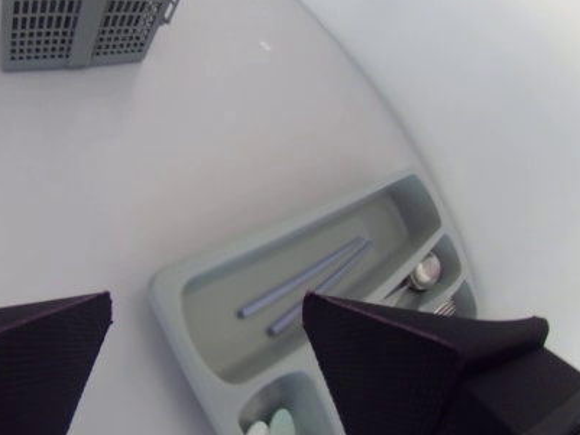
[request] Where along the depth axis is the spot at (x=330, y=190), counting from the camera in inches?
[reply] 14.2 in
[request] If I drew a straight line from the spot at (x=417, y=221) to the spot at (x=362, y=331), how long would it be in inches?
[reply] 14.0 in
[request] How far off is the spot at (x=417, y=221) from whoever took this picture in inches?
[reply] 15.7 in
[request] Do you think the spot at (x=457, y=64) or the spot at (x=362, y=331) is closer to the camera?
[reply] the spot at (x=362, y=331)
